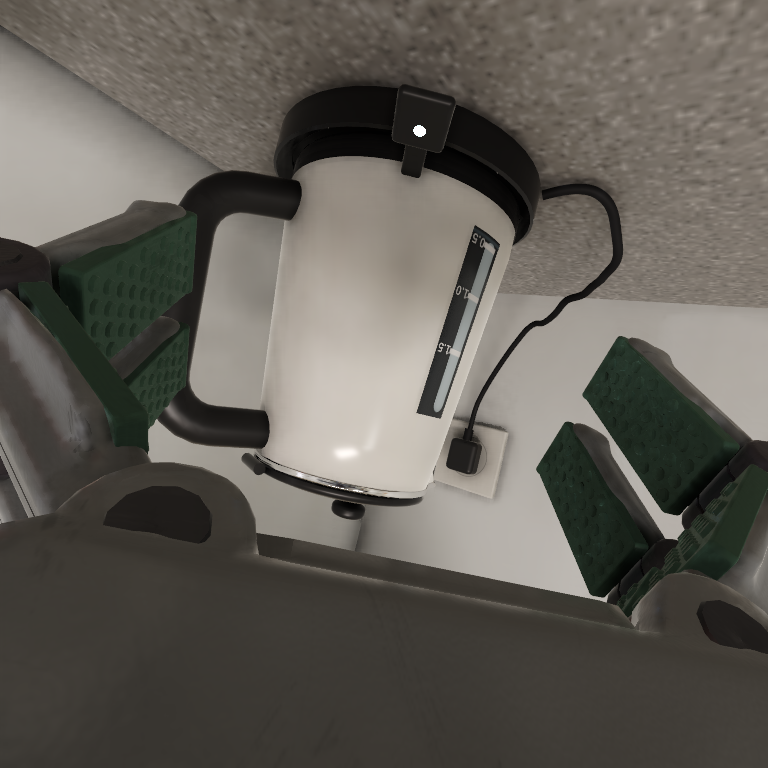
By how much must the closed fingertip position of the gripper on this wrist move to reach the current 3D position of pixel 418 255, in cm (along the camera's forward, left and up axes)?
(11.8, -1.6, 6.3)

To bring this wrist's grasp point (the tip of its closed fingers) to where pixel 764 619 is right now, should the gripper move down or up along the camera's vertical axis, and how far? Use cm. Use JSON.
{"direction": "down", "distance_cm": 3.2}

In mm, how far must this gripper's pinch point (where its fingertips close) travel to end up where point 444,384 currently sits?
146

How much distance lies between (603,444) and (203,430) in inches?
8.05

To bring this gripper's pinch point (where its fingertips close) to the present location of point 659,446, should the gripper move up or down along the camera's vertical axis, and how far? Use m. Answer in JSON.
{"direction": "down", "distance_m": 0.020}

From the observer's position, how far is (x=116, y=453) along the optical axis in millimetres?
49

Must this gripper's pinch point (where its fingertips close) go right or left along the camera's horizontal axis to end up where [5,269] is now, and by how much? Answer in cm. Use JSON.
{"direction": "left", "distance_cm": 5.5}

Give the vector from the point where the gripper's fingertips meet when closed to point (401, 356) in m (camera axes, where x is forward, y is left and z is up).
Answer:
(0.124, -0.007, 0.009)

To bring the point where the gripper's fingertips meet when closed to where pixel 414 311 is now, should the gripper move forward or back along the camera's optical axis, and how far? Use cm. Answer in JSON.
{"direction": "forward", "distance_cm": 12.2}

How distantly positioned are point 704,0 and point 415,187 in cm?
13.0

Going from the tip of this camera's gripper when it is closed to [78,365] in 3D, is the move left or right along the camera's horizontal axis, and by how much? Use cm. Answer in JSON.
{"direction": "left", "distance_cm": 3.8}

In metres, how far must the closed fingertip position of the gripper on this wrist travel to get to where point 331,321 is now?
0.13

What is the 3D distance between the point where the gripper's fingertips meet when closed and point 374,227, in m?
0.14

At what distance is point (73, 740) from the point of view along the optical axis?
2.4 centimetres

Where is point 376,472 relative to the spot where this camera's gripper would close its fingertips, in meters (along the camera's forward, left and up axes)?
(0.130, 0.007, -0.057)

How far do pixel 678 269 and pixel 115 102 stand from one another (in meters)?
0.44

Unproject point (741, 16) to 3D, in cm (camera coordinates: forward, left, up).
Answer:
(15.9, -12.4, 12.8)

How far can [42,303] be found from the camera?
0.06m

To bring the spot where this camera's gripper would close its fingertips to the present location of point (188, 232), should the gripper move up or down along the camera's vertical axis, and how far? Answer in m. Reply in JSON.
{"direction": "up", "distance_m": 0.029}

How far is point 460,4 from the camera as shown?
18.0 centimetres
